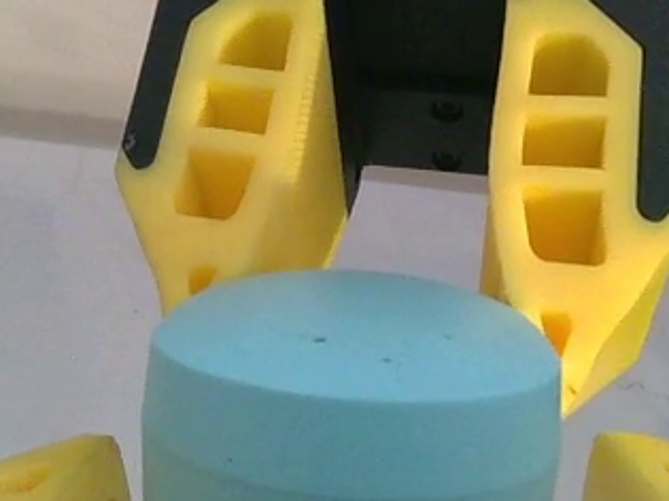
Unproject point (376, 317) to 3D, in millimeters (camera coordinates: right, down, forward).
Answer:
(4, 6, 80)

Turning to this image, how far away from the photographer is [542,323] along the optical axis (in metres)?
0.106

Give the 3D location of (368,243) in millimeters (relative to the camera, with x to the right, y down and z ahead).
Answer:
(25, -6, 616)

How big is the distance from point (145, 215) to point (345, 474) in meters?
0.064

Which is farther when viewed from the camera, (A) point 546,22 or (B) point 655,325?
(B) point 655,325

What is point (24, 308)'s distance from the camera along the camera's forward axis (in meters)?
0.544

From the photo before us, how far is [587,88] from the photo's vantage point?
0.119 metres

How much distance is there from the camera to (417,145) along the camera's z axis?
169mm

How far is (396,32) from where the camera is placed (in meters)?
0.152

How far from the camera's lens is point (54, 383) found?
49.5 centimetres

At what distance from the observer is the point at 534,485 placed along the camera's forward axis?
0.071 meters

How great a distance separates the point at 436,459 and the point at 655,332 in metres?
0.531

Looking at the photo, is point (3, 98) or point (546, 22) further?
point (3, 98)

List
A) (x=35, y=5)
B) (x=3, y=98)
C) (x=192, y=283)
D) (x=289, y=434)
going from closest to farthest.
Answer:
(x=289, y=434) → (x=192, y=283) → (x=35, y=5) → (x=3, y=98)

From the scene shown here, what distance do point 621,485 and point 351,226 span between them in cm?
55.1

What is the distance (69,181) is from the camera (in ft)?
2.174

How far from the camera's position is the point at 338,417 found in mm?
62

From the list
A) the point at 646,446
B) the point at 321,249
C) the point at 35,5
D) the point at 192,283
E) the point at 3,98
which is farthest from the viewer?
the point at 3,98

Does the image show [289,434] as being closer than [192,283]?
Yes

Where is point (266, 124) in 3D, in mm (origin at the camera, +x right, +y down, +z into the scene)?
(-10, -19, 124)

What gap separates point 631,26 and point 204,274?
2.70 inches

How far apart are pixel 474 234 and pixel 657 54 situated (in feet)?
1.713

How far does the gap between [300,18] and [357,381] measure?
0.073 metres
